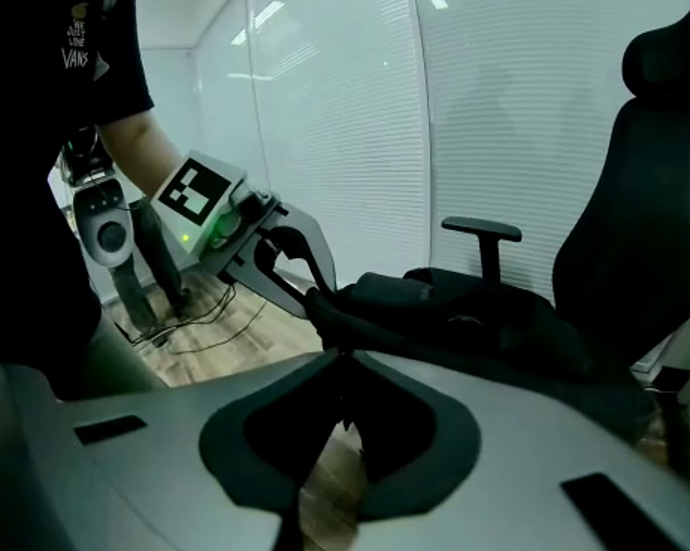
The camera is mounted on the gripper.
Which is the closer of the two, the surface at (250,96) or the surface at (344,162)?
A. the surface at (250,96) B. the surface at (344,162)

B.

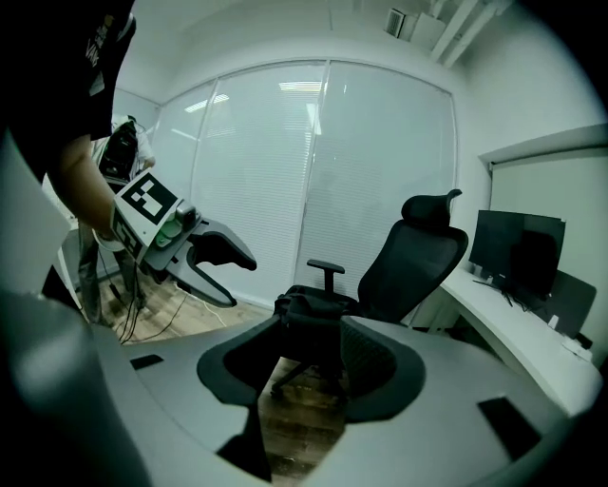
Which is the closer of the two, the surface at (327,184) or the black office chair located at (417,252)?
A. the surface at (327,184) B. the black office chair located at (417,252)

B.

